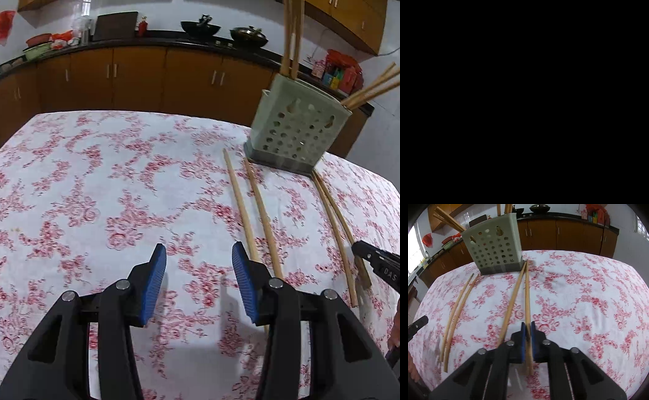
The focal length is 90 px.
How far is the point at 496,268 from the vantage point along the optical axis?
0.22 metres

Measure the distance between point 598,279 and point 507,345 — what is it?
0.24 m

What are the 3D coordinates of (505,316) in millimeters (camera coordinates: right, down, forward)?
(-36, 23, 143)

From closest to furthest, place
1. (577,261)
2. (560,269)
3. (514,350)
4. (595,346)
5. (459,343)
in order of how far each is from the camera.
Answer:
(514,350) → (595,346) → (459,343) → (560,269) → (577,261)

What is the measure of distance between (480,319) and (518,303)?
7.3cm

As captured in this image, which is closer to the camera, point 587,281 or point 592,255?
point 587,281

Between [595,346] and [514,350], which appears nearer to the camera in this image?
[514,350]

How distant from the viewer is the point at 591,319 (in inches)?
4.76

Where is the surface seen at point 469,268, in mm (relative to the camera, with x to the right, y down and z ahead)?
(-223, -130, 286)

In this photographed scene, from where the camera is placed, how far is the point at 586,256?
0.829 feet

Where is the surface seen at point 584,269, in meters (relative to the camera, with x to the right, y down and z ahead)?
(0.149, -0.089, 0.204)

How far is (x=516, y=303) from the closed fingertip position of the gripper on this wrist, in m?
0.05

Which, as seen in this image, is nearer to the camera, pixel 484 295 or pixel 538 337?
pixel 538 337

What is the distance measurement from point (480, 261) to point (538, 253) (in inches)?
7.20

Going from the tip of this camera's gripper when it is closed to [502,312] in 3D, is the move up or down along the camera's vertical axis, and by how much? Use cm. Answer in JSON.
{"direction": "up", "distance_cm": 2.0}

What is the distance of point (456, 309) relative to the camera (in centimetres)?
16.9

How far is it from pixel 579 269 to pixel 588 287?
0.07 metres

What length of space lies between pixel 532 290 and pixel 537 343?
0.370 ft

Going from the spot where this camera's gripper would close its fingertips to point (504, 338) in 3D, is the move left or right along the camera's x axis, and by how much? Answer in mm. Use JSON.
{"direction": "left", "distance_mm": 35}

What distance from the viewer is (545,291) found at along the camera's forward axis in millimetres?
168

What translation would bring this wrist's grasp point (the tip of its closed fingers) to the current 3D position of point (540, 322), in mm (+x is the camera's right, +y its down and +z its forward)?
(17, -7, 2)

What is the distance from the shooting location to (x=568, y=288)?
16.7 centimetres

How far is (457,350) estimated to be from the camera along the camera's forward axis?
0.364 feet

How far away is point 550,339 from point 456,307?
214 mm

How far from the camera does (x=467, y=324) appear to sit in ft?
0.47

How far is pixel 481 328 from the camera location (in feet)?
0.44

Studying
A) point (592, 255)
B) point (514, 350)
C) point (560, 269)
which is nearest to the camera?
point (514, 350)
